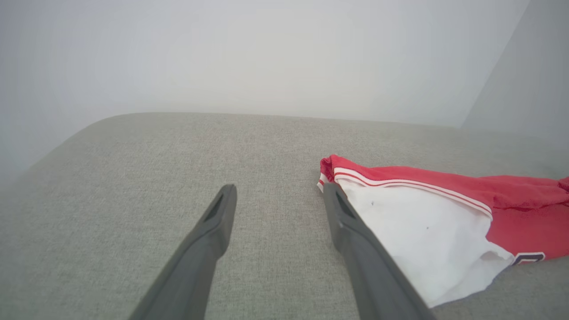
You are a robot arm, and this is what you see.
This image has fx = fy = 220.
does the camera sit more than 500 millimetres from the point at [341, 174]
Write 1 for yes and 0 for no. 0
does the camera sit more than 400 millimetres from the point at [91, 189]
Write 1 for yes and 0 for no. 0
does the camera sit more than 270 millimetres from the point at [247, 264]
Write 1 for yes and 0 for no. 0
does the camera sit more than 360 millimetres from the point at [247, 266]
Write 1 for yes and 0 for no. 0
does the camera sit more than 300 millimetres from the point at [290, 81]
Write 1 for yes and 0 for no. 1
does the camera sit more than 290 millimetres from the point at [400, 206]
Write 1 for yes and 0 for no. 0
